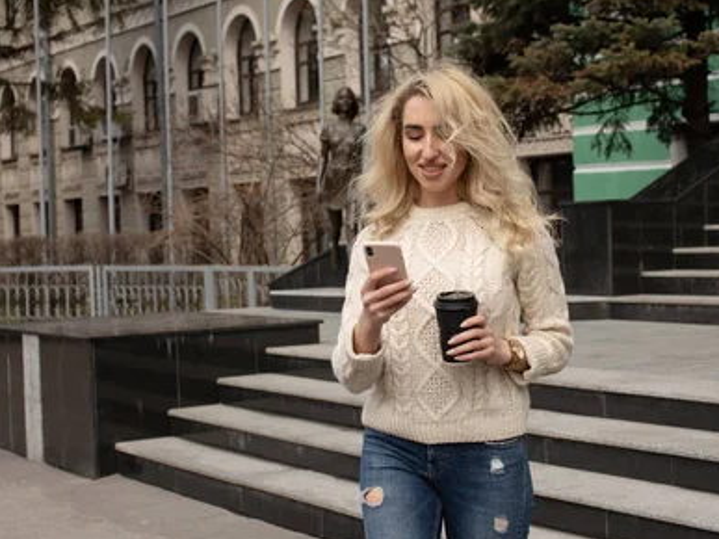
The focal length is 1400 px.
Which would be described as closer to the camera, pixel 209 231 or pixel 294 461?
pixel 294 461

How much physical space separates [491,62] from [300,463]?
7412 mm

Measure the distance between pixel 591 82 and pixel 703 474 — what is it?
7.40 meters

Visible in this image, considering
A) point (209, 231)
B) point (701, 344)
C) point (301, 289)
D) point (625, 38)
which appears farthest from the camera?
point (209, 231)

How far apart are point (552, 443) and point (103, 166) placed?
1273 inches

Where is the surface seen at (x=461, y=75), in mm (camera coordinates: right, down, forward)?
(269, -512, 3680)

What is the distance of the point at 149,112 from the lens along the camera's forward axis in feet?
118

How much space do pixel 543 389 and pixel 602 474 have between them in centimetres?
106

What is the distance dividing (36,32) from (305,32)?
606 cm

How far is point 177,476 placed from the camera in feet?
29.0

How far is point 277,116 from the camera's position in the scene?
82.8 feet

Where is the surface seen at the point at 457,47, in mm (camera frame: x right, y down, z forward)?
(1041, -2349, 14769)

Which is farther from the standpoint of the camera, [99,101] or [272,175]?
[99,101]

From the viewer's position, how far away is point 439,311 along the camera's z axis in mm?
3378

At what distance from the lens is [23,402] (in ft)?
34.4

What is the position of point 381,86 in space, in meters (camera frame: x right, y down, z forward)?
(0.38, -3.13, 23.94)

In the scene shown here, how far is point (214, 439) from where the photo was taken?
9319mm

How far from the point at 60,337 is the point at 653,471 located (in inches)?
184

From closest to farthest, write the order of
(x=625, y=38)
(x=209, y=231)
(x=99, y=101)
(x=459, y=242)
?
(x=459, y=242) → (x=625, y=38) → (x=209, y=231) → (x=99, y=101)

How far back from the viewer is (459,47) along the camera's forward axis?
14721 mm

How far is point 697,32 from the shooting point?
45.8 feet

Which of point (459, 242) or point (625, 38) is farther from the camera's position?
point (625, 38)

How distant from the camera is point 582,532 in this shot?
20.3 ft
